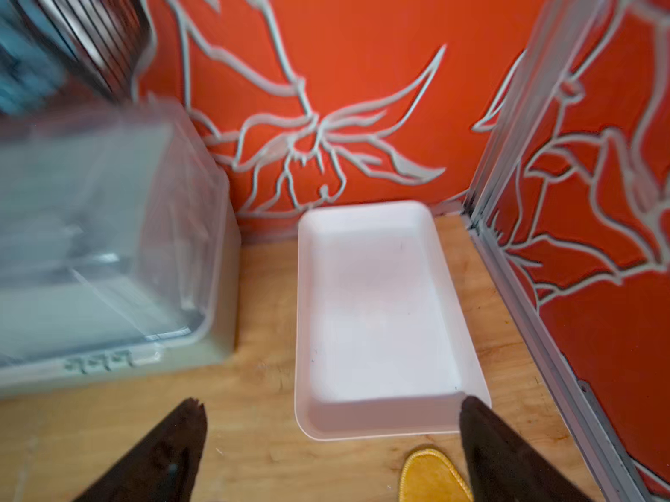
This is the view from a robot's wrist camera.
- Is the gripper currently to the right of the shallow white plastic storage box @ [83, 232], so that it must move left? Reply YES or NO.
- YES
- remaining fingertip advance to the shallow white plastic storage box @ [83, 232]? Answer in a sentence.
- Along the gripper's pointing direction, the shallow white plastic storage box @ [83, 232] lies ahead of the fingertips by 13.1cm.
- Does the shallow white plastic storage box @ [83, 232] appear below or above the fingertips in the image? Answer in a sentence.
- The shallow white plastic storage box @ [83, 232] appears above the fingertips in the image.
